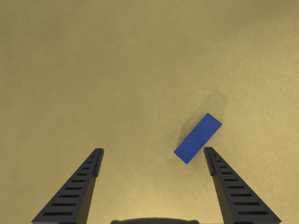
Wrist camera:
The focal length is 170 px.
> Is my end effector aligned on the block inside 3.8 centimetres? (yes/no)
no
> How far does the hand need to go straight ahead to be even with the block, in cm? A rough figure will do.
about 4 centimetres
